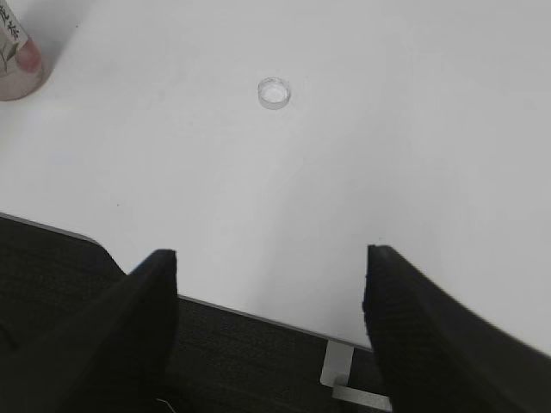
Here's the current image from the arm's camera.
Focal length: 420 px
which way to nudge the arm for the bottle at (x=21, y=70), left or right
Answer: left
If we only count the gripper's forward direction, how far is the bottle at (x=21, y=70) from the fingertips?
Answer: 29.6 centimetres
